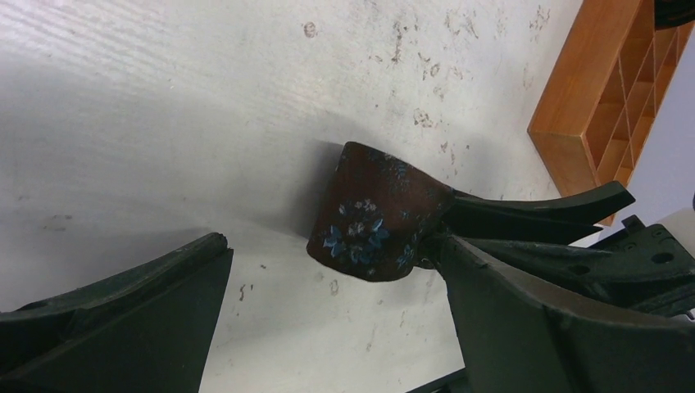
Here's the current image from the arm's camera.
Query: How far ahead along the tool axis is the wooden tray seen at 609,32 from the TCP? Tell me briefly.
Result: The gripper's remaining advance to be level with the wooden tray seen at 609,32 is 25cm.
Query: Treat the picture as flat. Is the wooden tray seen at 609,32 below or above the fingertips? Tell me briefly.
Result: In the picture, the wooden tray seen at 609,32 is above the fingertips.
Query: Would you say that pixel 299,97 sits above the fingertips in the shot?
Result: Yes.
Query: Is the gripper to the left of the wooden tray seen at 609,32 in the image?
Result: yes
